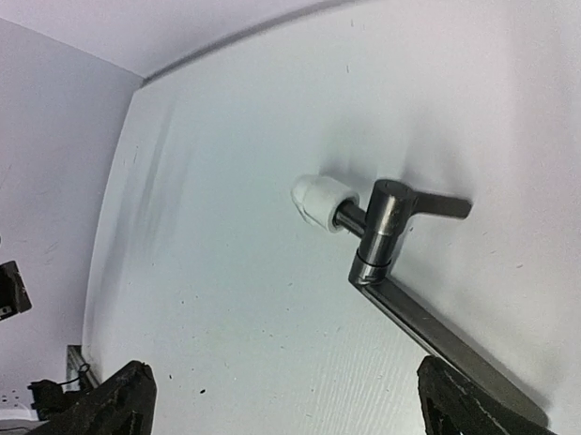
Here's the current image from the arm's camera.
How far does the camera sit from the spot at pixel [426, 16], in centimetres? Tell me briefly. The spot at pixel [426, 16] sits 26.3 cm from the camera.
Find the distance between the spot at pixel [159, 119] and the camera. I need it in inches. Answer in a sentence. In this image, the depth of the spot at pixel [159, 119] is roughly 22.7 in.
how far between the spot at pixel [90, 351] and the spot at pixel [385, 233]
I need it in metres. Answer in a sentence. The actual distance between the spot at pixel [90, 351] and the spot at pixel [385, 233] is close to 0.758 m.
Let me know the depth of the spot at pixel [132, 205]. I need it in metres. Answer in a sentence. The distance between the lens and the spot at pixel [132, 205] is 0.577 m.
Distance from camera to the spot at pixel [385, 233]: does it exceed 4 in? Yes
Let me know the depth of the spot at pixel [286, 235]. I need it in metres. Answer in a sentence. Measured from the camera, the spot at pixel [286, 235] is 0.322 m away.
